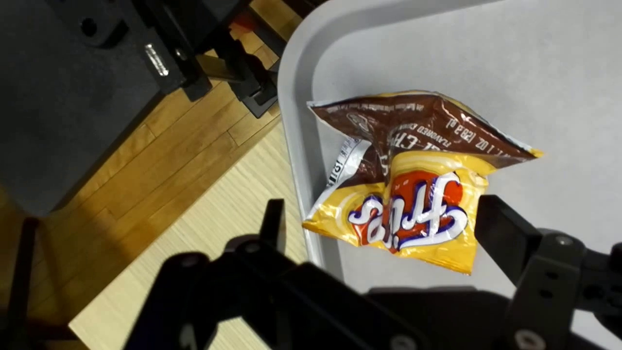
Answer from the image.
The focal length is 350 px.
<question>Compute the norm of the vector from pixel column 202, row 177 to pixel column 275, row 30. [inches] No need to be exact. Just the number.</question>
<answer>19</answer>
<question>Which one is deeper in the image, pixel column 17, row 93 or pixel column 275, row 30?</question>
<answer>pixel column 275, row 30</answer>
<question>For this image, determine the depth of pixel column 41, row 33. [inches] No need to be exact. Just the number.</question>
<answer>10</answer>
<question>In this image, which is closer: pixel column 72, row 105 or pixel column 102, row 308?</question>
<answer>pixel column 72, row 105</answer>
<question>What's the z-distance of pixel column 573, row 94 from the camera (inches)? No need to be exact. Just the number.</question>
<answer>8</answer>
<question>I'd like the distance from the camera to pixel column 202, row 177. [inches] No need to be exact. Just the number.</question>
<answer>43</answer>
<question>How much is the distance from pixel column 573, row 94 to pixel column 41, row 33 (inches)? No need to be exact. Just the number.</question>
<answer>14</answer>
